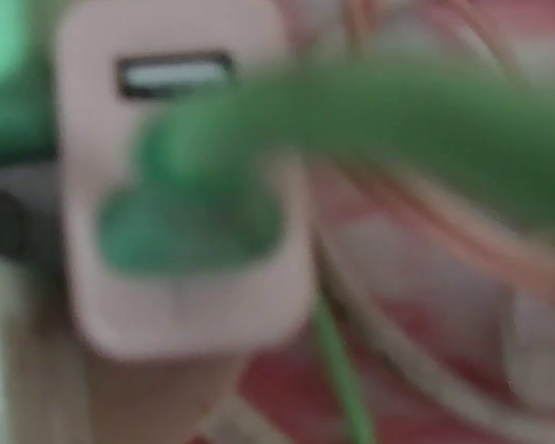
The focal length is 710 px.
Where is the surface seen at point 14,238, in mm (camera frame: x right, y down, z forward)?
(-40, 2, 103)

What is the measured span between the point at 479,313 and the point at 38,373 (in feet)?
0.35

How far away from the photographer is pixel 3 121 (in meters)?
0.08

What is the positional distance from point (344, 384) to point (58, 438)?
0.251 ft

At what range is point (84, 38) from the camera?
0.234ft

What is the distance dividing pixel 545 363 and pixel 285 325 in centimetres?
10.5

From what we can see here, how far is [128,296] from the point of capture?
69 millimetres

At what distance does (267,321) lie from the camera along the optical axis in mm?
70

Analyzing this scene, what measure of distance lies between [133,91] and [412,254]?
0.09m

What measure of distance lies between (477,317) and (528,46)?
6.7cm

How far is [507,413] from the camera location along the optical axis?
15.0 cm

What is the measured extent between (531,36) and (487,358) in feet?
0.26

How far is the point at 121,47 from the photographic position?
0.235 feet

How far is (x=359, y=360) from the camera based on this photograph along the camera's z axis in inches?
5.78

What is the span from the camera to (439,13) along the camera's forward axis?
0.519ft

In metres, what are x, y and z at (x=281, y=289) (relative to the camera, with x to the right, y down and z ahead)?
(0.000, 0.007, 0.071)

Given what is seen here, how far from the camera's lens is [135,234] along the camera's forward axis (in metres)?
0.06

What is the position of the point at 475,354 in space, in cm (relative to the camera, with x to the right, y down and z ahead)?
(4.5, 2.9, 15.1)
